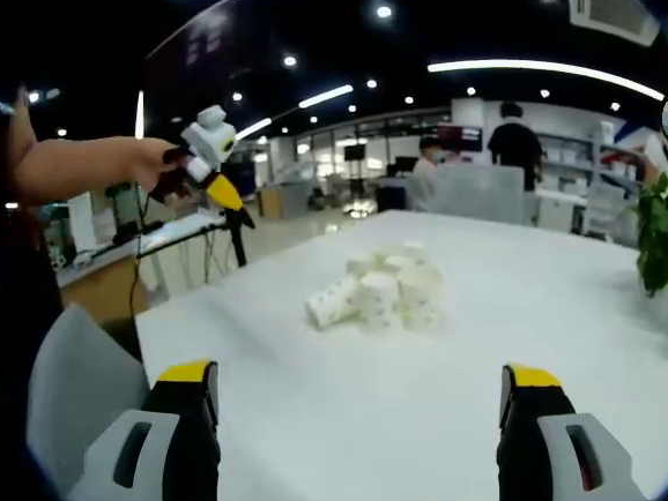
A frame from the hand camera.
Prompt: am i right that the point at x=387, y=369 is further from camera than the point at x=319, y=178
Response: no

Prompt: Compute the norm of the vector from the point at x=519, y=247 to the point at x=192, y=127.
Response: 859 mm

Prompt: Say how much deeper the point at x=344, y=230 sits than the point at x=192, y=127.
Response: 667 mm

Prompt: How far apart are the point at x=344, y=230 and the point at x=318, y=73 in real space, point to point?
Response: 3903 mm

